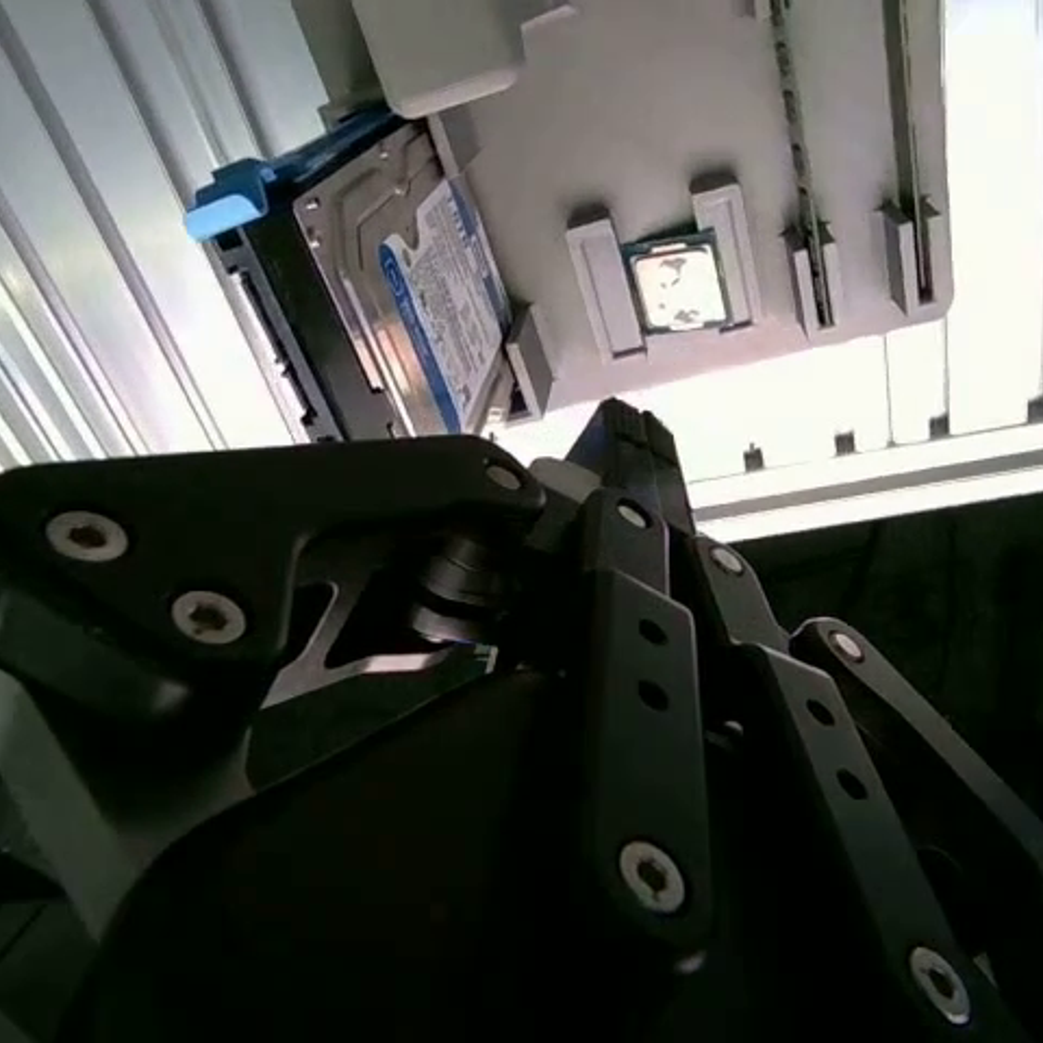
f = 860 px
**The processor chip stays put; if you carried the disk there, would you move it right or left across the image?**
Right

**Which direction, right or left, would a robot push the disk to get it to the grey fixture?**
Right

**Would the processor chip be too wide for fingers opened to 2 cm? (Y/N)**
Y

